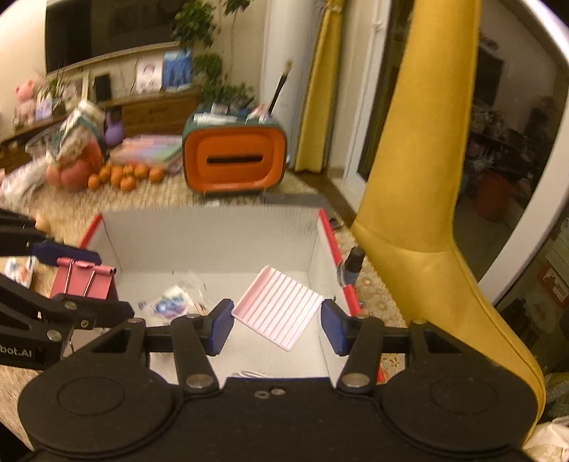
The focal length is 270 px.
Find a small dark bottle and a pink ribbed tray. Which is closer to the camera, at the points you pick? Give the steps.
Small dark bottle: at (354, 268), depth ≈ 33.5 cm
Pink ribbed tray: at (277, 307), depth ≈ 14.3 cm
Depths: 14.3 < 33.5
Answer: pink ribbed tray
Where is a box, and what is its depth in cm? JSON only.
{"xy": [224, 244], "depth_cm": 32.9}
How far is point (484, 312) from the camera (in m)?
0.37
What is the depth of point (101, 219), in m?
0.28
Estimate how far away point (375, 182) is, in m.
0.44
